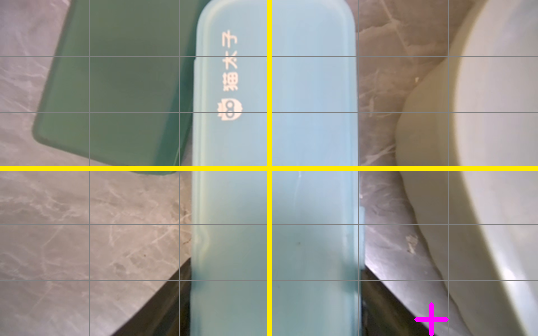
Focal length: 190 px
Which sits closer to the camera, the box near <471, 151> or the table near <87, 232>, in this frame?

the box

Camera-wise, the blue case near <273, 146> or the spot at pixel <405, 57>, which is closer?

the blue case near <273, 146>

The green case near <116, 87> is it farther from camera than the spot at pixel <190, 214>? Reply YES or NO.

NO

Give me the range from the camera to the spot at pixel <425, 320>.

about 111 mm

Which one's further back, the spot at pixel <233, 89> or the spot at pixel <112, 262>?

the spot at pixel <112, 262>

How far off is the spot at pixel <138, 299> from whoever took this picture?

about 119 mm

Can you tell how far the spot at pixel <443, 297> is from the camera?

about 110 mm

